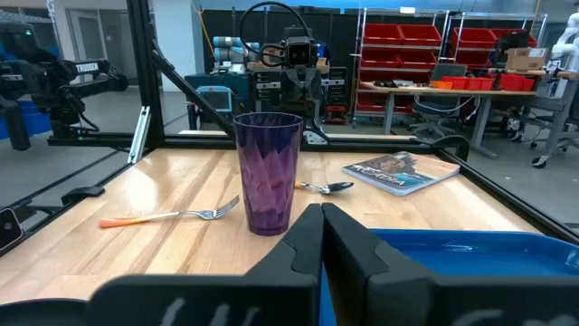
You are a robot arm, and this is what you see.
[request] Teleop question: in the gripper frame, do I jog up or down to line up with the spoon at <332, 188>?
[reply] It's down.
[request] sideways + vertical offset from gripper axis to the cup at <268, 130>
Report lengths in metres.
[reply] The gripper should go 0.037 m to the left and 0.027 m down.
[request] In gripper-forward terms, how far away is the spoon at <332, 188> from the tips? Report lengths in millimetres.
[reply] About 377 mm.
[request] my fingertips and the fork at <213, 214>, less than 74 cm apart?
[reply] yes
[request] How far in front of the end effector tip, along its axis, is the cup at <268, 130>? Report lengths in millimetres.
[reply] The cup at <268, 130>: 235 mm.
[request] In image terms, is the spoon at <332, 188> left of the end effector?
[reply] no
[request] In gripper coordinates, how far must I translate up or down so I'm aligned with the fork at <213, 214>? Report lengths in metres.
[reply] Move the gripper 0.173 m down.
